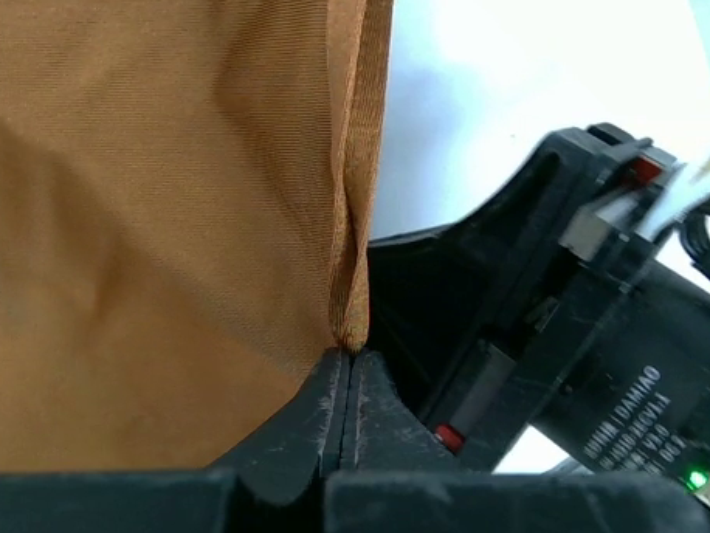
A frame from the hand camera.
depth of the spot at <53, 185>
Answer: 18 centimeters
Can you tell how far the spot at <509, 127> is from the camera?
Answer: 26 centimeters
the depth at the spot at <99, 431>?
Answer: 20 centimeters
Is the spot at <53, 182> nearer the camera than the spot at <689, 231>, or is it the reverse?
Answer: the spot at <689, 231>
